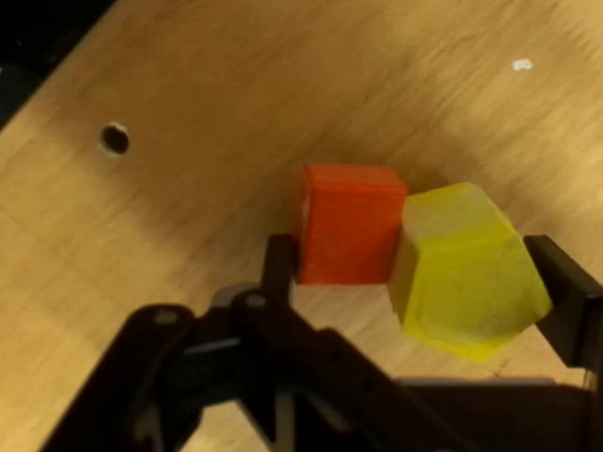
From this vantage point, how far off is the surface at (99, 153)? Give it in centimeters.
=> 16.5 centimeters.
What's the distance to the yellow block near (468, 274) from the camera position? Give it in centimeters.
=> I'd estimate 13.5 centimeters.
Distance of the surface at (480, 372) from the lens? Give it in centimeters.
=> It's 19.4 centimeters away.
